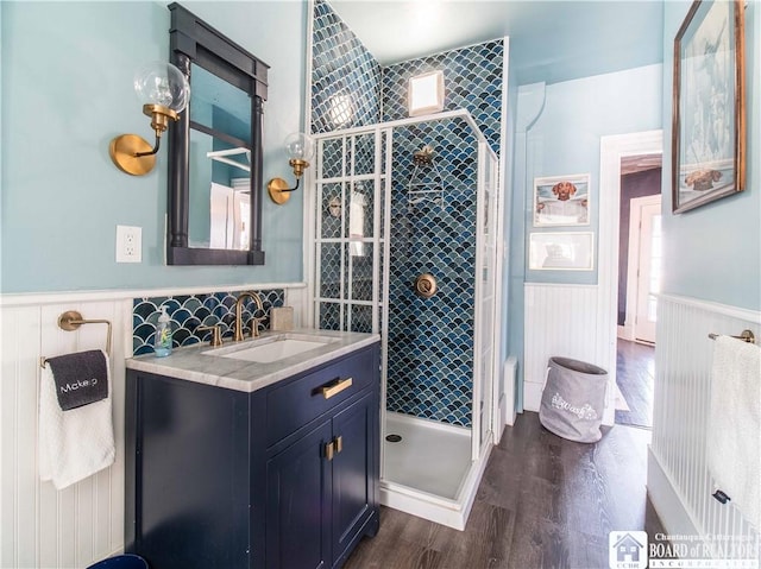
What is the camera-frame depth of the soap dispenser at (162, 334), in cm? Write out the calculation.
Opposite edges: (163, 305), (163, 356)
Real size across the view ~ 17.3 cm
Apparent size = 356 - 305 = 51 px
Focal length ~ 360 px
Distance from the camera = focal length * real size / apparent size = 360 * 17.3 / 51 = 122.1 cm
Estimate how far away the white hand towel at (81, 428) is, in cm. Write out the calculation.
Opposite edges: (69, 353), (78, 482)
Real size across the view ~ 36.5 cm
Apparent size = sqrt((78 - 69)**2 + (482 - 353)**2) = 129 px
Distance from the camera = focal length * real size / apparent size = 360 * 36.5 / 129 = 101.9 cm
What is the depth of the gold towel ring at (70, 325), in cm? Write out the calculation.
Opposite edges: (41, 365), (110, 321)
Real size across the view ~ 23.8 cm
Apparent size = sqrt((110 - 41)**2 + (365 - 321)**2) = 82 px
Distance from the camera = focal length * real size / apparent size = 360 * 23.8 / 82 = 104.5 cm
